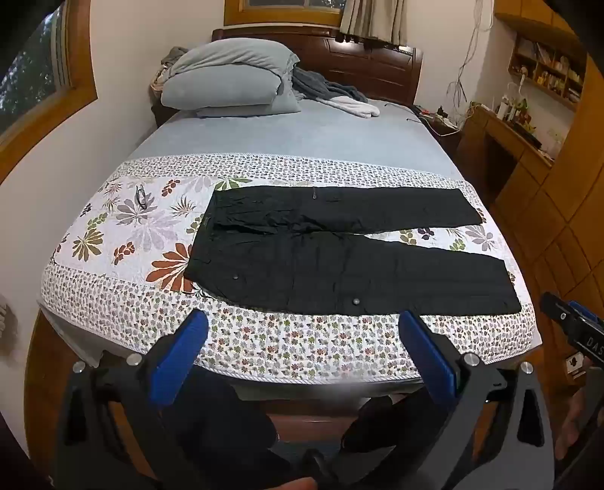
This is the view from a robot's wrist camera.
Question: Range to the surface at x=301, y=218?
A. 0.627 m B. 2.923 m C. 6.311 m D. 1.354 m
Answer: A

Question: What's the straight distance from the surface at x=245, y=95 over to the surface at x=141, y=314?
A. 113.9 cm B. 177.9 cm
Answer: A

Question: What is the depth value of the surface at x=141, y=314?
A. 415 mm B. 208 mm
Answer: A

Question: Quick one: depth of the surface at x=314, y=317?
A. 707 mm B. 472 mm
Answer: B

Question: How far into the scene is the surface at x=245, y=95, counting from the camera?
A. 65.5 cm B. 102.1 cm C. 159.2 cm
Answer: B

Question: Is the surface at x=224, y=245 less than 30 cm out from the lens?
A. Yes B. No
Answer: B

